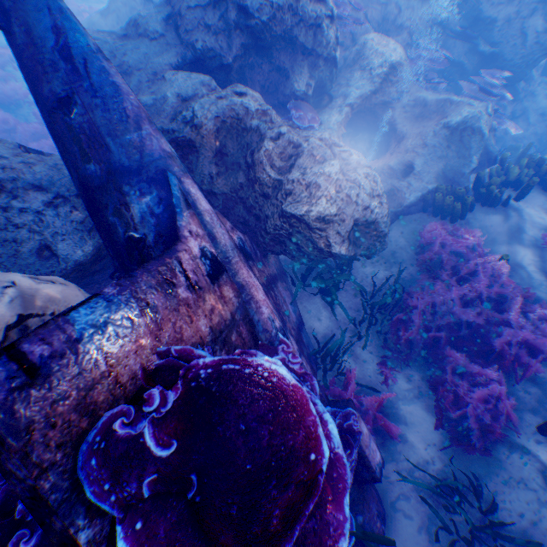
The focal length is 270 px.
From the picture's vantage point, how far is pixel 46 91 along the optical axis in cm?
334

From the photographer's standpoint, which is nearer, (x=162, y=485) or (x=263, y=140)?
(x=162, y=485)

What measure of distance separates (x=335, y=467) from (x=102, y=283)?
4.56 m

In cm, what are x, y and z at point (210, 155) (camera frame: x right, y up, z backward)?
(-97, 181, -420)

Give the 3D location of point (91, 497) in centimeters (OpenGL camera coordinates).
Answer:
(-90, -110, -134)

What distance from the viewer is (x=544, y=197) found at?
21.6 ft

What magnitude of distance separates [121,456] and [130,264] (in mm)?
2355

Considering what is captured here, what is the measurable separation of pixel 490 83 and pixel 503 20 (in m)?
1.94

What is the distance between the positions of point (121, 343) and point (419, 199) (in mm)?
6752

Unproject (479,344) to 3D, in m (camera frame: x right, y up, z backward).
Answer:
(3.69, -1.28, -4.89)

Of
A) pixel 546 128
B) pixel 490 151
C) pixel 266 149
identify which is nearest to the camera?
pixel 266 149

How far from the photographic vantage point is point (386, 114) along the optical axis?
291 inches

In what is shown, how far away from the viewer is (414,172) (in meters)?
6.51

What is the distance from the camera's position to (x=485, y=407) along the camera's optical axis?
4.23 metres

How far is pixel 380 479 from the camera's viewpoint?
3.38m

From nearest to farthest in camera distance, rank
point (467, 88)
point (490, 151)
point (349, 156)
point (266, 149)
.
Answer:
point (266, 149), point (349, 156), point (490, 151), point (467, 88)

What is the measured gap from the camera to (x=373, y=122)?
25.2 ft

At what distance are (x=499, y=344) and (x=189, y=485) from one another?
17.2 feet

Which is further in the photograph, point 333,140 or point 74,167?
point 333,140

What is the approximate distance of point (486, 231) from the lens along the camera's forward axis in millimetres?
5984

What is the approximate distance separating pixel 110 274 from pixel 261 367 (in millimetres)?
3081

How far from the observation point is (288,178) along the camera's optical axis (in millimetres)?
3779

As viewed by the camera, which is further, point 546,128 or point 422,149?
point 546,128
